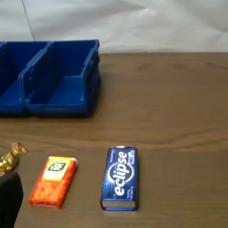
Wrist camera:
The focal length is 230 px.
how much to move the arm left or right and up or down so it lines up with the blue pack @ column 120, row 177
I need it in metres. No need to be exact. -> left 0.02 and down 0.13
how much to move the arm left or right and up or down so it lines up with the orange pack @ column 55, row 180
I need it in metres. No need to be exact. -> left 0.10 and down 0.14
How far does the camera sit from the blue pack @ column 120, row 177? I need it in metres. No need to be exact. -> 0.27
